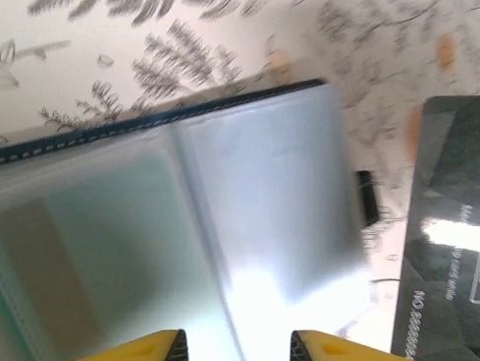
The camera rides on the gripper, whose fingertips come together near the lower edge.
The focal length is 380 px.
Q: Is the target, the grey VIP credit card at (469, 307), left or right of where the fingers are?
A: Pretty sure it's right.
